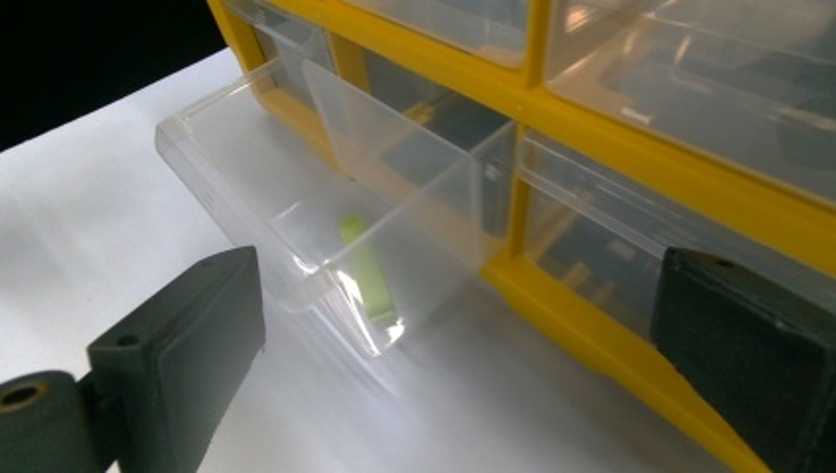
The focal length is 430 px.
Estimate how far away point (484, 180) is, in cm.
16.1
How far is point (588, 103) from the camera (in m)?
0.128
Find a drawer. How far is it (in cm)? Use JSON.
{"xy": [367, 233], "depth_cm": 12.9}
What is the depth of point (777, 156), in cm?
9.9
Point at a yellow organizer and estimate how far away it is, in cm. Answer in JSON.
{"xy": [558, 66], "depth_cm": 12.9}
